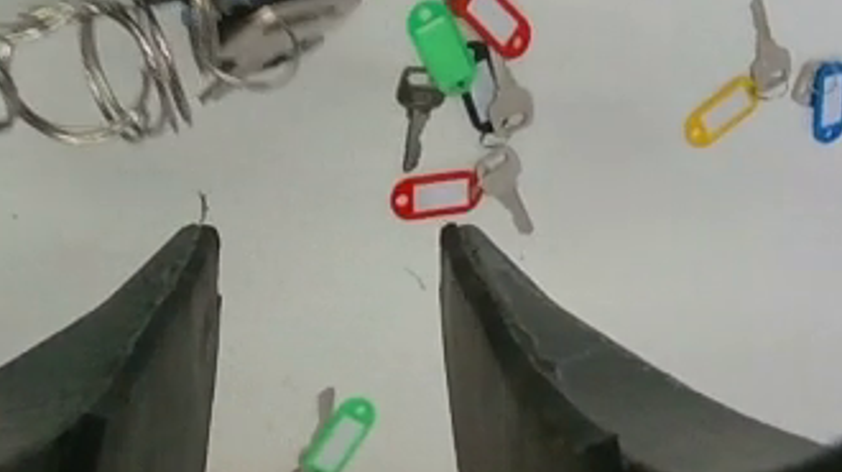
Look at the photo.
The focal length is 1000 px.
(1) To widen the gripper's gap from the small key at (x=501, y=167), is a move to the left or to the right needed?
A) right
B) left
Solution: B
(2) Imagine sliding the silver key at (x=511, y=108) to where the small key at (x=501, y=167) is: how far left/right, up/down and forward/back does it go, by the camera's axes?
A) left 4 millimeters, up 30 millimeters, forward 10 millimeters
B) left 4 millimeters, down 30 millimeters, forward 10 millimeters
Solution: B
